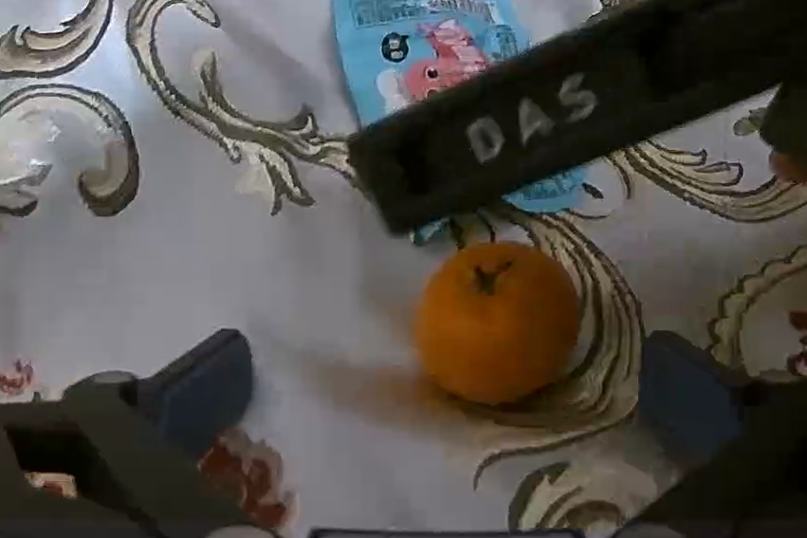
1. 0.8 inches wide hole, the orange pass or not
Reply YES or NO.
NO
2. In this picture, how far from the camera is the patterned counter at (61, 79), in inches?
6.7 inches
